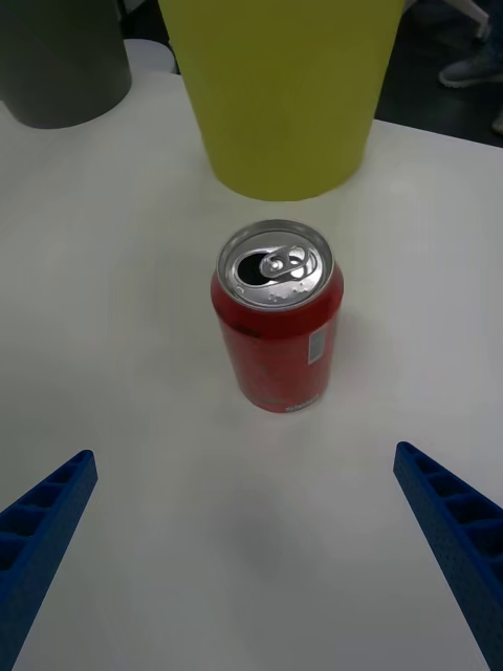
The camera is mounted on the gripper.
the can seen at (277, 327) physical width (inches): 2.2
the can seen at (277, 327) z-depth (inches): 7.2
